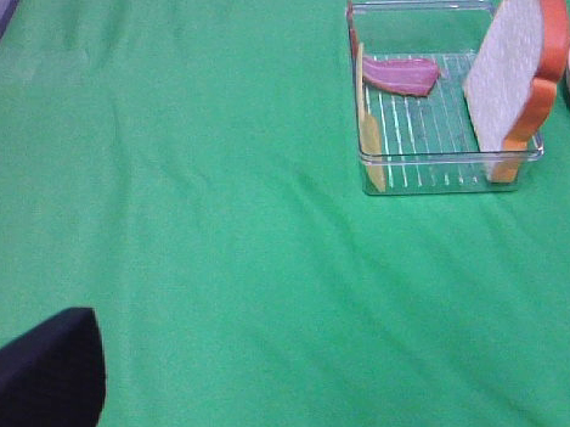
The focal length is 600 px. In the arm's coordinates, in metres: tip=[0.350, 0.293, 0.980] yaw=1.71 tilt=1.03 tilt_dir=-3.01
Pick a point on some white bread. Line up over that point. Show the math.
White bread: at (517, 71)
Where the gripper would land: below the image
Offset right in the image ≈ 0.129 m
Offset up in the image ≈ 0.274 m
Image right, in the arm's axes = (cos(yaw), sin(yaw)) = (cos(1.71), sin(1.71)) = (-0.139, 0.990)
Image up, in the arm's axes = (-sin(yaw), cos(yaw)) = (-0.990, -0.139)
Move = offset right × image right + offset up × image up = 0.129 × (-0.139, 0.990) + 0.274 × (-0.990, -0.139) = (-0.289, 0.090) m
Target = tip + move = (0.350, 0.293) + (-0.289, 0.090) = (0.061, 0.383) m
Distance to move = √((-0.289)² + 0.090²) = 0.303 m
Already lined up (within 0.02 m)? 0.303 ≥ 0.02, so no
